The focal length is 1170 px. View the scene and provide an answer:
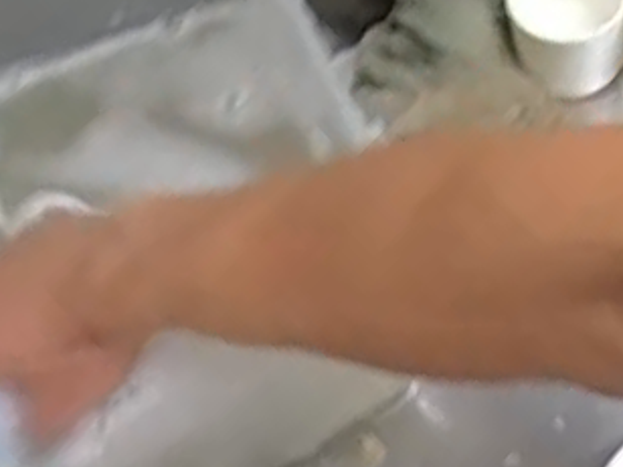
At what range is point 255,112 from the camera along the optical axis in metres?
0.586

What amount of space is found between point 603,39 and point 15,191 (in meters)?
0.317

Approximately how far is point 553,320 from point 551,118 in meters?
0.354

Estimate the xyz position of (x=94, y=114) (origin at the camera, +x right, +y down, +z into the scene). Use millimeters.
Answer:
(-101, -57, 584)

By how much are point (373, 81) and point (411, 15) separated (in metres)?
0.047

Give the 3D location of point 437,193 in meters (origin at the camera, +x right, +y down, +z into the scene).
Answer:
(0.036, -0.012, 0.333)

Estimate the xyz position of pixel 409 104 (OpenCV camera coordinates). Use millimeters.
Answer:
(56, -73, 656)

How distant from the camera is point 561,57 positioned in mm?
657

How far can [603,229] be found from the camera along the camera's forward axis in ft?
0.968

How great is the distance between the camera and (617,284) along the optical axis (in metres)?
0.299

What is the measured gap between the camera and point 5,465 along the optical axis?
54.5cm

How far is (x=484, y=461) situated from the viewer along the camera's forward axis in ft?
2.017

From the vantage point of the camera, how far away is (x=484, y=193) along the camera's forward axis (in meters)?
0.322

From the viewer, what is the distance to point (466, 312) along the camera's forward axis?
34.4 cm

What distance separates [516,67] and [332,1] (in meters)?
0.119

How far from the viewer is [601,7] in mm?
639

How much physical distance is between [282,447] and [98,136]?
17.5 centimetres
